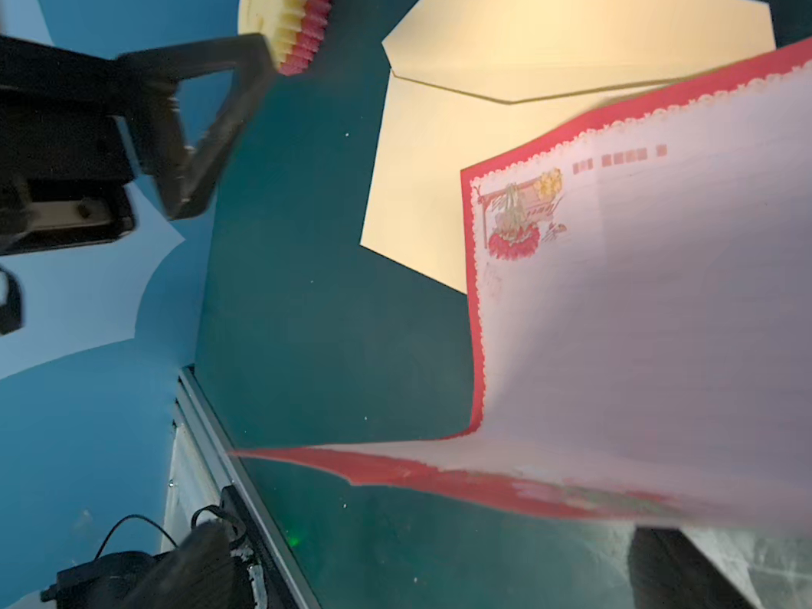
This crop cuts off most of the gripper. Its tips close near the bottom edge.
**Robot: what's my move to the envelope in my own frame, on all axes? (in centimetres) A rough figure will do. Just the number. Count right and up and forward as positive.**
(+6, +7, +19)

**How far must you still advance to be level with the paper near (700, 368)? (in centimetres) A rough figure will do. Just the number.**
8

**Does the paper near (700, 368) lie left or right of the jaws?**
right

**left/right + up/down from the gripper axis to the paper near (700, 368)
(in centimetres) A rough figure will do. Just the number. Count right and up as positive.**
(+10, -2)

